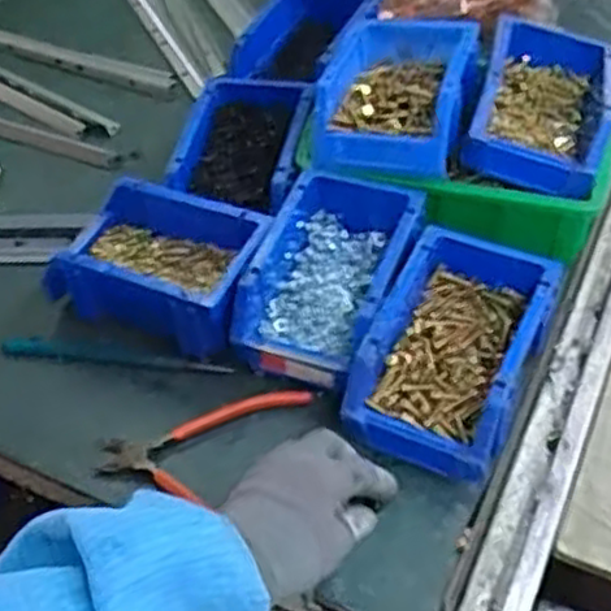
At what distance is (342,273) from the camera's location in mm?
698

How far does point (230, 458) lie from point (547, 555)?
224 mm

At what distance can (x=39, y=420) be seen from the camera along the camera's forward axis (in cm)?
65.2

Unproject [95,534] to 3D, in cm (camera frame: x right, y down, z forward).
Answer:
(-9.9, 10.8, 40.9)

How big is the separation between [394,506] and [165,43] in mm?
618

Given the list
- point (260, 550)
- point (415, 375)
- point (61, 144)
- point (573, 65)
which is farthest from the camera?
point (61, 144)

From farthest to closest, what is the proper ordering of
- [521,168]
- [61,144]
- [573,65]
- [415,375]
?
[61,144], [573,65], [521,168], [415,375]

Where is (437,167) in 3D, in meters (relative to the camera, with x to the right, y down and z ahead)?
(0.102, -0.107, 0.679)

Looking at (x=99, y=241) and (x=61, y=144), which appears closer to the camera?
(x=99, y=241)

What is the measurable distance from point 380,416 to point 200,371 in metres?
0.15

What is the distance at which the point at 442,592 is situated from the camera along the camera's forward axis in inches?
20.84

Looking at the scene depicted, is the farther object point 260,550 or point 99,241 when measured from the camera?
point 99,241

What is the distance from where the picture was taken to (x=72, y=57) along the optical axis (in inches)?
37.33

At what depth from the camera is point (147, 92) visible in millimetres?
910

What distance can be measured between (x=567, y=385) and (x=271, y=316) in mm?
228

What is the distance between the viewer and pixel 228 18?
1109mm

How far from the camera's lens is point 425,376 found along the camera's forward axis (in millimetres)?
600

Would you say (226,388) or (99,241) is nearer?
(226,388)

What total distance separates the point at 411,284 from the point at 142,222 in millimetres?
235

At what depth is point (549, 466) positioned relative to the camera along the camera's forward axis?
60.8 centimetres

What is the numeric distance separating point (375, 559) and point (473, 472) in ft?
0.28

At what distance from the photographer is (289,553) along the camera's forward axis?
0.49 metres

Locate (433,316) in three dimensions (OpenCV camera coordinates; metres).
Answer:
(0.092, 0.008, 0.630)
